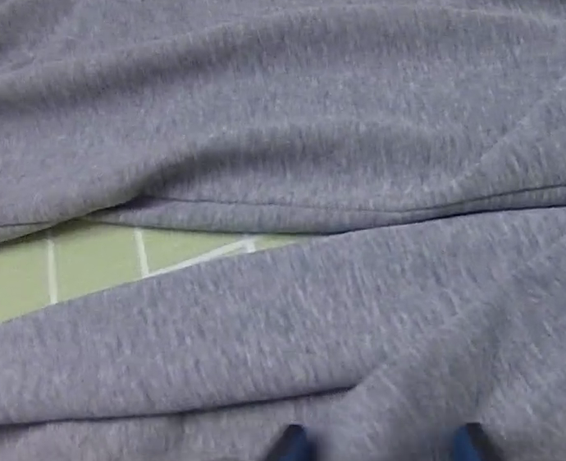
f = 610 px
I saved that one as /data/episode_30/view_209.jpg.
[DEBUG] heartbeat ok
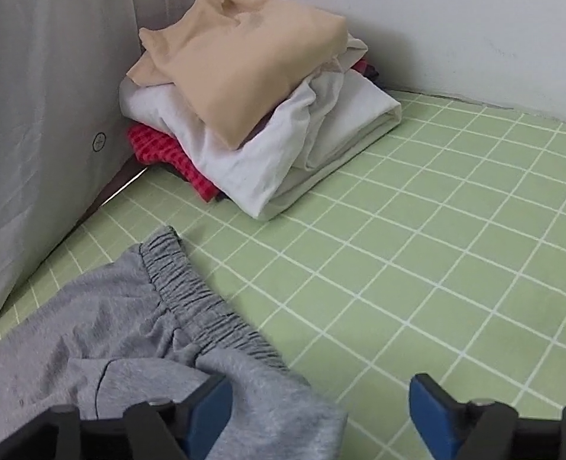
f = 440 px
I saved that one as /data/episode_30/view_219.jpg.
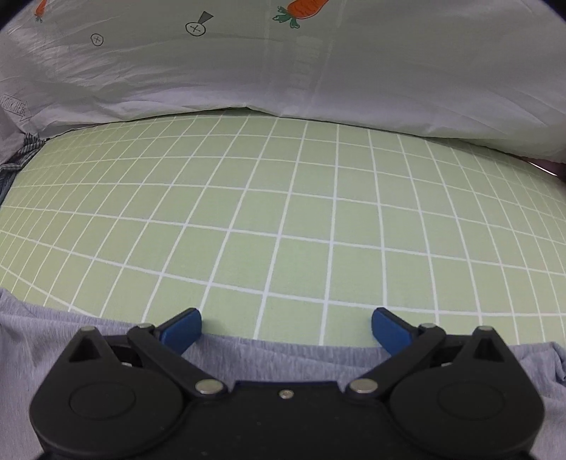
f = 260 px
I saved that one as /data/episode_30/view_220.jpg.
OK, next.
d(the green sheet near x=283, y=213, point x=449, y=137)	245 millimetres
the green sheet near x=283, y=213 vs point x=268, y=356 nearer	Point x=268, y=356
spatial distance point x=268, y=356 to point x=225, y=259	81 millimetres
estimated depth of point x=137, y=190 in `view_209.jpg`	223 millimetres
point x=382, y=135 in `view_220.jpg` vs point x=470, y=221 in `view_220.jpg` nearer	Point x=470, y=221 in `view_220.jpg`
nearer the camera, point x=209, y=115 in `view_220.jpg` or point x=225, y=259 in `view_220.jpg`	Point x=225, y=259 in `view_220.jpg`
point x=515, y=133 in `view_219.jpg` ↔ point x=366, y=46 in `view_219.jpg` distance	207 millimetres
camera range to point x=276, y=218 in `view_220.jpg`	200 millimetres
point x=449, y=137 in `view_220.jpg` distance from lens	267 millimetres
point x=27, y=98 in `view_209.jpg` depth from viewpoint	258 millimetres
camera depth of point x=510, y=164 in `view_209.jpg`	184 millimetres
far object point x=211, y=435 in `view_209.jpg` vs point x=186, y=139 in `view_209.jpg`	Point x=186, y=139 in `view_209.jpg`
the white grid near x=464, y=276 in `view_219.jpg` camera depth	293 millimetres
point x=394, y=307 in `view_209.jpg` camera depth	170 millimetres
